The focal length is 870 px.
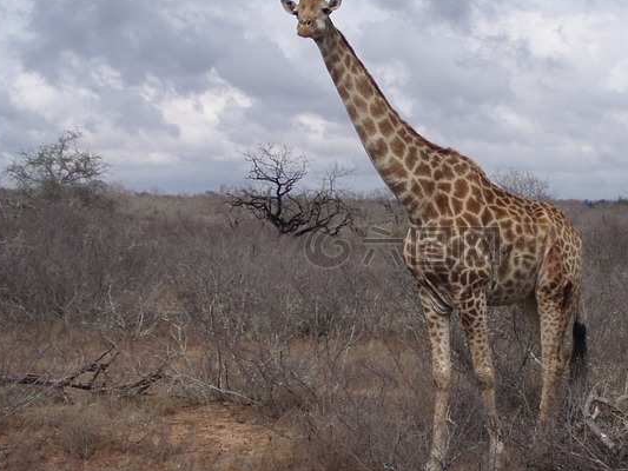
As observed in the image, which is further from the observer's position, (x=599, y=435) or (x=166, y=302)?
(x=166, y=302)

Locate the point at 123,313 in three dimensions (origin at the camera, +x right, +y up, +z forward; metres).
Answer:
(-2.22, -0.92, 10.46)

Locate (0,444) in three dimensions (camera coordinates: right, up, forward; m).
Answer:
(-2.30, -1.55, 6.67)

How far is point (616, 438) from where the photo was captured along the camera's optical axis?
4.83 metres

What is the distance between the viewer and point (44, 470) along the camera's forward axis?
20.4 ft

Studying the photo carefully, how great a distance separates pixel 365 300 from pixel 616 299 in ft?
9.98

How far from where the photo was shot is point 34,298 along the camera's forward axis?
10.5 m

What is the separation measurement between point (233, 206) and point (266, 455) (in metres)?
13.0

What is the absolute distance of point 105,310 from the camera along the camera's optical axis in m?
10.5

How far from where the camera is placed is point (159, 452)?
6526 mm

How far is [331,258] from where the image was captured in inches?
527

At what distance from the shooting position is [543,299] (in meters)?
6.20

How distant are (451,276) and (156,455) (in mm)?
2571

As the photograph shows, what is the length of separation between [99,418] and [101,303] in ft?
12.1

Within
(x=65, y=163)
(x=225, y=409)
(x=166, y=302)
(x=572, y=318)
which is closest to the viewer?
(x=572, y=318)

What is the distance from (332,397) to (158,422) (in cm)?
147

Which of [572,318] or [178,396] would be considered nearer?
[572,318]

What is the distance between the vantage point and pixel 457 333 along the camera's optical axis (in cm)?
735

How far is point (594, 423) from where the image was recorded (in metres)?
4.84

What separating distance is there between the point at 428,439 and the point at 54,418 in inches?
126

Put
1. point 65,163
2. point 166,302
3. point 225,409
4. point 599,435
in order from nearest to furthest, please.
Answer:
point 599,435, point 225,409, point 166,302, point 65,163

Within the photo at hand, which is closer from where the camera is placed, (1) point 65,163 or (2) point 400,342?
(2) point 400,342

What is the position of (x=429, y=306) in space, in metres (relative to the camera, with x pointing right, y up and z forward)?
(0.82, -0.51, 6.11)
